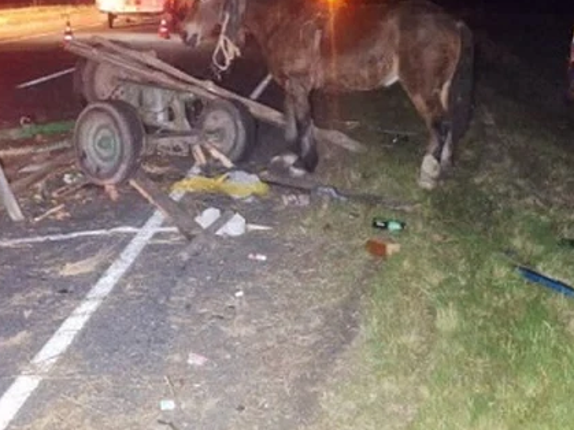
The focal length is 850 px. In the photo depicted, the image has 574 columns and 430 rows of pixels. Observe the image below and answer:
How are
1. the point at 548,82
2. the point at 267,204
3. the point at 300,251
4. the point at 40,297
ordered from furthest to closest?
1. the point at 548,82
2. the point at 267,204
3. the point at 300,251
4. the point at 40,297

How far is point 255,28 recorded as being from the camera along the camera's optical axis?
9121mm

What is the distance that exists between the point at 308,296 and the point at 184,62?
1284 centimetres

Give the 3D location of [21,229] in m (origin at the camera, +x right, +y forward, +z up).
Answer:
(-2.27, 7.38, -0.11)

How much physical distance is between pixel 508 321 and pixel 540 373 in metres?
0.75

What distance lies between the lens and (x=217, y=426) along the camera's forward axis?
4428mm

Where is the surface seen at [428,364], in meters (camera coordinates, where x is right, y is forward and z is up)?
(0.84, 5.10, -0.89)

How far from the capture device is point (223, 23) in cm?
902

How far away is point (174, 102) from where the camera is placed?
892 cm

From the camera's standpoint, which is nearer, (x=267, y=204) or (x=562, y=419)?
(x=562, y=419)

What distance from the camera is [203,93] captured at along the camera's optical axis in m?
8.69

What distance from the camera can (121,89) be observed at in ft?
29.9

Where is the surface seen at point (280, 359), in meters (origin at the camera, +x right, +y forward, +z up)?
(-0.04, 5.16, -0.86)

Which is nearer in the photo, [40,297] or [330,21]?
[40,297]

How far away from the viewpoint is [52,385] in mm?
4758

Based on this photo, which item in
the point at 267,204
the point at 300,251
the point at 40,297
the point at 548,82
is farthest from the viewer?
the point at 548,82

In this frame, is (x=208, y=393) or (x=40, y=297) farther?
(x=40, y=297)

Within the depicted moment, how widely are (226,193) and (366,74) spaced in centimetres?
205

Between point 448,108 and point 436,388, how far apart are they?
16.1 ft

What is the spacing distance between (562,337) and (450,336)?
2.39 ft

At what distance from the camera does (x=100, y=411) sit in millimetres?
4512

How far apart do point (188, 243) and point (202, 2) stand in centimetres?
320

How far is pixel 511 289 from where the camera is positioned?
6298 mm
